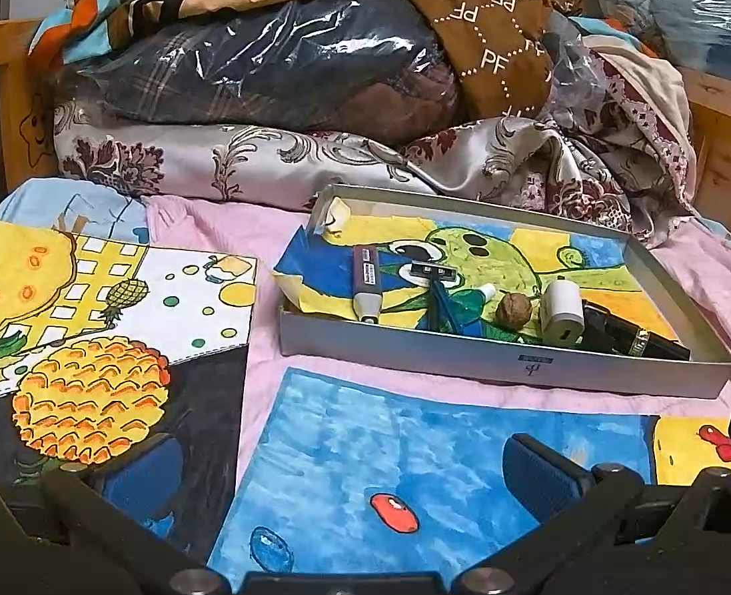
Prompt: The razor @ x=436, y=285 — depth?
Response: 39.7 cm from the camera.

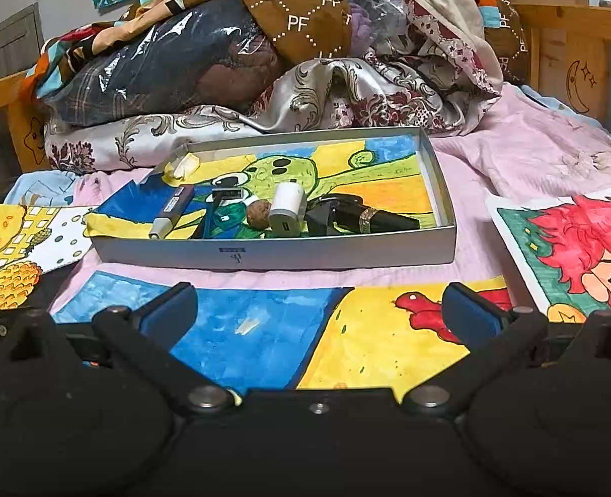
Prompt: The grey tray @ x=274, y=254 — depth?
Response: 32.8 cm from the camera.

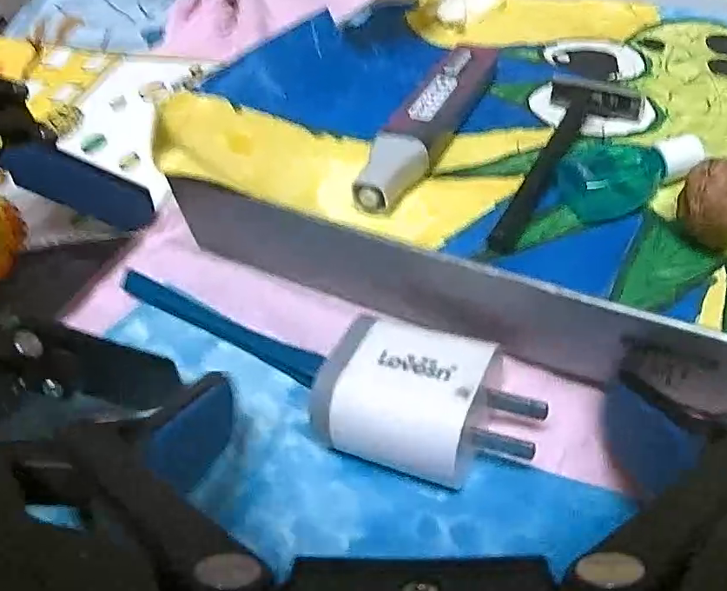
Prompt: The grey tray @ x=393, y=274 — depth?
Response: 18.0 cm from the camera.

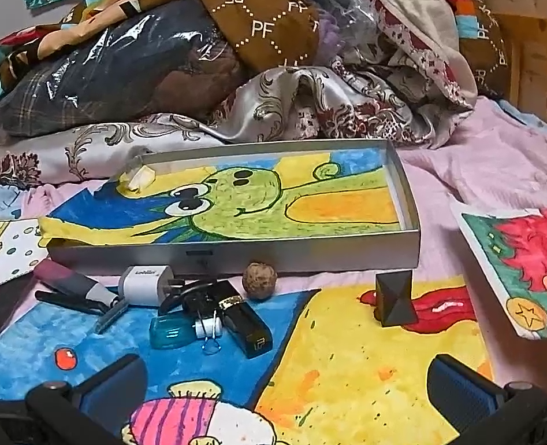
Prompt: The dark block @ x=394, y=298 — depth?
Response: 29.2 cm from the camera.

